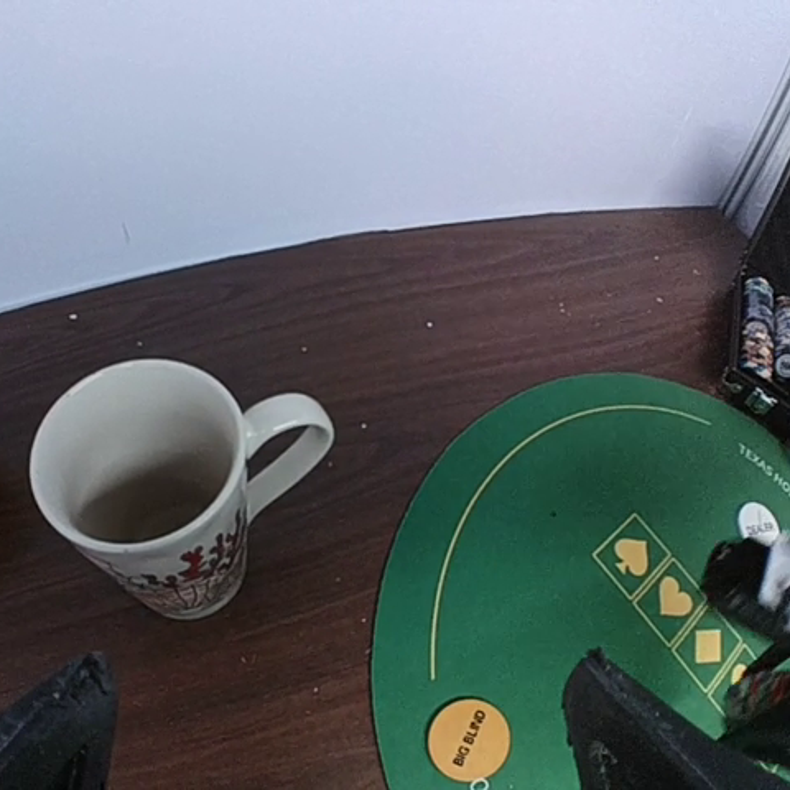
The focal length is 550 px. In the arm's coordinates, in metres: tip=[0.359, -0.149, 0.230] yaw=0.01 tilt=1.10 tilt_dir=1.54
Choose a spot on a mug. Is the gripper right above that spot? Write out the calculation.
Mug: pixel (142, 451)
Spot straight below the gripper: (312, 751)
Offset right in the picture ≈ -0.092 m
Offset up in the picture ≈ 0.133 m
Picture right, in the arm's axes = (cos(yaw), sin(yaw)) = (cos(0.01), sin(0.01)) = (1.000, 0.010)
Picture up, in the arm's axes = (-sin(yaw), cos(yaw)) = (-0.010, 1.000)
Move = offset right × picture right + offset up × picture up = -0.092 × (1.000, 0.010) + 0.133 × (-0.010, 1.000) = (-0.093, 0.132) m
Goal = tip + move = (0.359, -0.149) + (-0.093, 0.132) = (0.266, -0.017) m
Length of the move = √((-0.093)² + 0.132²) = 0.161 m
Lined up (within 0.02 m)? 0.161 ≥ 0.02, so no
